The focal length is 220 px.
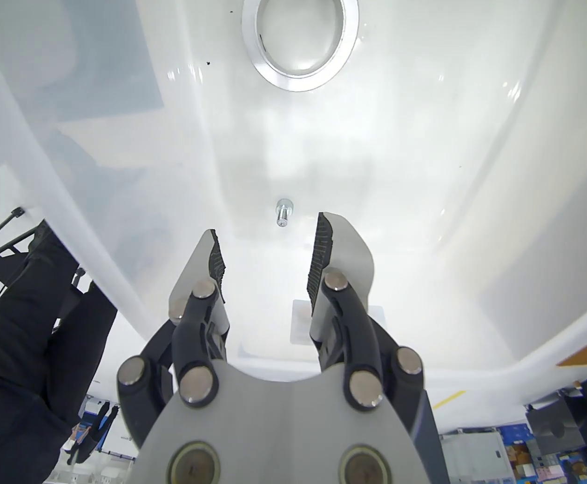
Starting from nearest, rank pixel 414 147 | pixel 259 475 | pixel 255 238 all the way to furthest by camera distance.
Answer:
pixel 259 475, pixel 414 147, pixel 255 238

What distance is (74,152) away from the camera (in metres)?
0.057

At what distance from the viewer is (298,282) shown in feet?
0.748

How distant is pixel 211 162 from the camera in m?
0.142

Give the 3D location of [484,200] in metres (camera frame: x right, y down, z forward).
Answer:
(0.134, -0.029, 0.156)

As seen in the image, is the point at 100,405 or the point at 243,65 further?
the point at 100,405

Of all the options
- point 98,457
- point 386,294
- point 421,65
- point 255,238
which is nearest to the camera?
point 421,65

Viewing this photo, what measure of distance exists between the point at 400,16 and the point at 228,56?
82 mm

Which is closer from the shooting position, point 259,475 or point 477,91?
point 259,475

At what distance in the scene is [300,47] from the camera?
0.101 meters

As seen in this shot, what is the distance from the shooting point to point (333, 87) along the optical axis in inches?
4.42

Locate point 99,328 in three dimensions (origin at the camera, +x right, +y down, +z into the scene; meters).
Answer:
(-0.634, 0.285, 0.686)

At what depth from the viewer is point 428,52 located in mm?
101

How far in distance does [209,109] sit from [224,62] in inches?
1.02

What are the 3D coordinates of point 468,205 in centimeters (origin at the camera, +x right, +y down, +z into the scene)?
(12.5, -2.6, 16.0)

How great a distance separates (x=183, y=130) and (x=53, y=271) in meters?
0.788

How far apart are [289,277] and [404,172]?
13.7 cm

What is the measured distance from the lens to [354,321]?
7.5cm

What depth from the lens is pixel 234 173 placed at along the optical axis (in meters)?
0.147

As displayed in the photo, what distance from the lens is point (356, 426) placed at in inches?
2.06

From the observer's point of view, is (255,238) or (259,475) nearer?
(259,475)

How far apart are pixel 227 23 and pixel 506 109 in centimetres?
15.3

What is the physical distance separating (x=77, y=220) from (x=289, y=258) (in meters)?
0.157
